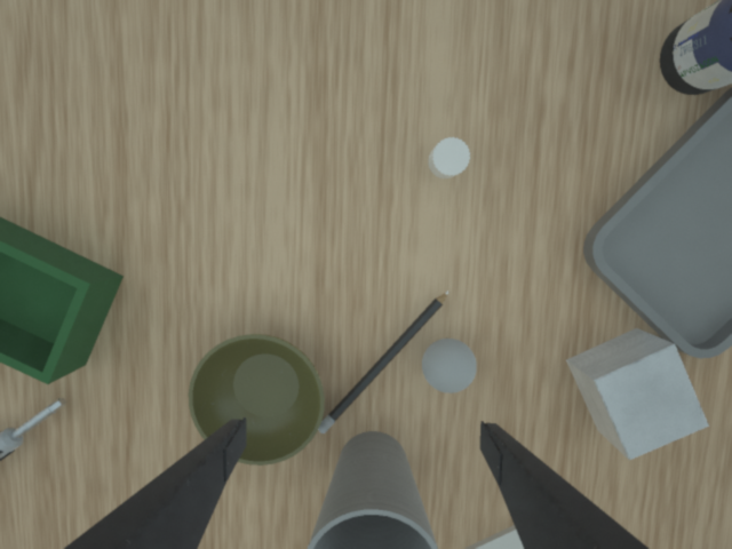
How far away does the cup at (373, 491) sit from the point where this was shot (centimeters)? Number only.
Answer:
26.4
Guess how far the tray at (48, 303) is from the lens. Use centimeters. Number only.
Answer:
34.7
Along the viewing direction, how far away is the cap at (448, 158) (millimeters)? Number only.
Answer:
305
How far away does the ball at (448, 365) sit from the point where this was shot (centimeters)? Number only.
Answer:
31.1
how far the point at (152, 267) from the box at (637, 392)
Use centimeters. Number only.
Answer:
36.3
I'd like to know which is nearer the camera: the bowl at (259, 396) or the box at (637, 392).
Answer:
box
